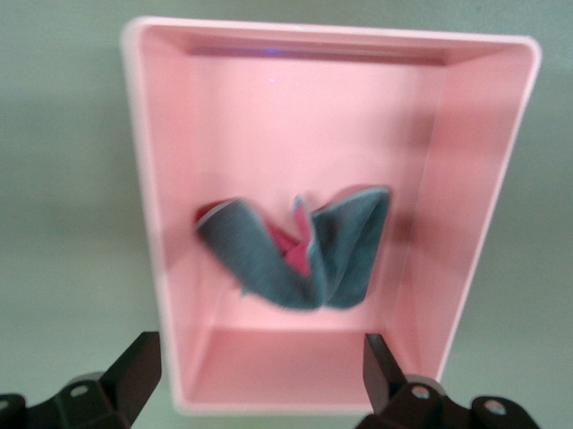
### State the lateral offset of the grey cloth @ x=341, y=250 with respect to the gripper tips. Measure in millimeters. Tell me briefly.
Around 64 millimeters to the right.

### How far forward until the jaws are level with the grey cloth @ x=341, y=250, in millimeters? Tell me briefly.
178 millimeters.

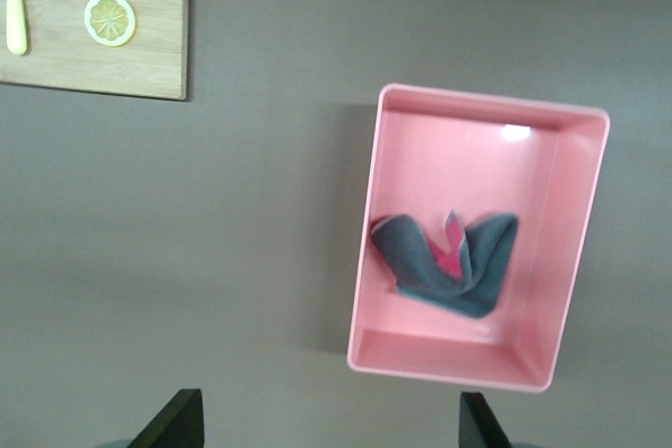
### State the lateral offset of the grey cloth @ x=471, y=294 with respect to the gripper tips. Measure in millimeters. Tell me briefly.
Around 152 millimeters to the right.

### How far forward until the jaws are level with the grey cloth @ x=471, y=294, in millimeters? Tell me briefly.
400 millimeters.

